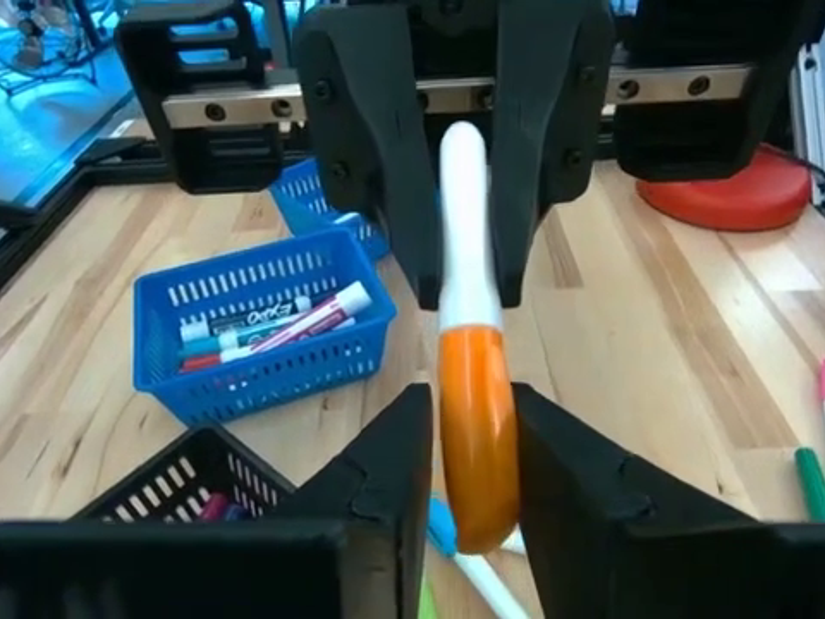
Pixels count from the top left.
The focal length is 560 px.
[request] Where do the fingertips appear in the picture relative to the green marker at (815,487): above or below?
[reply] above
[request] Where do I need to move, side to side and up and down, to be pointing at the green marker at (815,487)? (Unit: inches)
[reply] right: 7.7, down: 5.0
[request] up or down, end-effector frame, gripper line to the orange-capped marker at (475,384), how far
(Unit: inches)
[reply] up: 0.4
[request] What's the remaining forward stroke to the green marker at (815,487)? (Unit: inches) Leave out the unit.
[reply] 5.6
